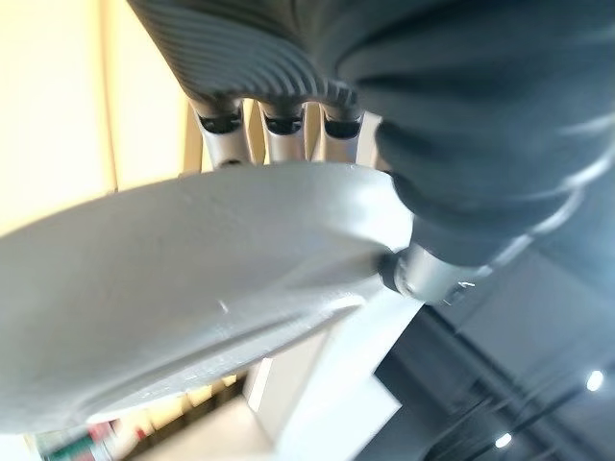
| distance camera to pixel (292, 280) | 9.9 centimeters |
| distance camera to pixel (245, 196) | 8.1 centimeters |
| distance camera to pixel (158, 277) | 7.9 centimeters |
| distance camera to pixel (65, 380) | 8.0 centimeters |
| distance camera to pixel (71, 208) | 6.9 centimeters |
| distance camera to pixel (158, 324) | 8.4 centimeters |
